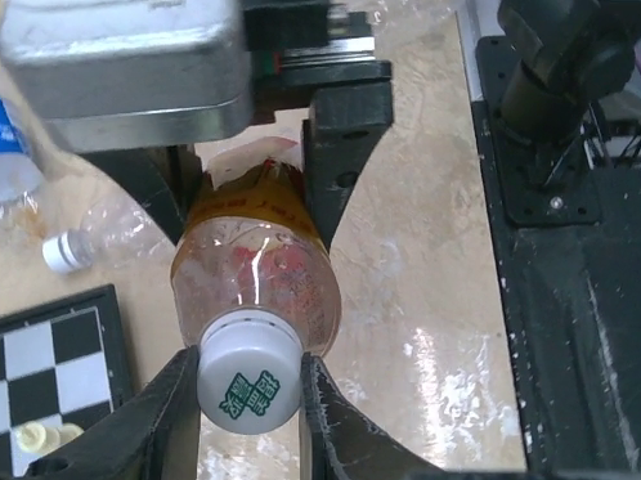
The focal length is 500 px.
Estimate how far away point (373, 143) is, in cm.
15.5
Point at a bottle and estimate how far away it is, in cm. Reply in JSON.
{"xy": [9, 203], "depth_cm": 39.7}
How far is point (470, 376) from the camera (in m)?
0.353
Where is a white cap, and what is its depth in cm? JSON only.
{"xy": [250, 348], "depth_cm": 12.8}
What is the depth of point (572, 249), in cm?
37.9
